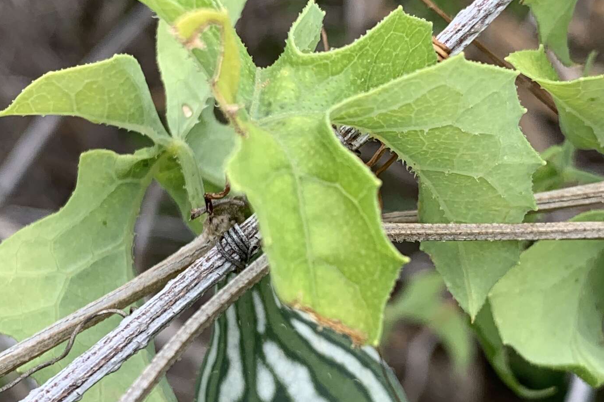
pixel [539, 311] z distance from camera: 203 mm
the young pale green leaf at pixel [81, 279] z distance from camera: 196 mm
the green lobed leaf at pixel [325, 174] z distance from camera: 155 mm
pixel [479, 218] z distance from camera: 179 mm
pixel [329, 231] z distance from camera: 153 mm
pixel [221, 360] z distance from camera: 196 mm
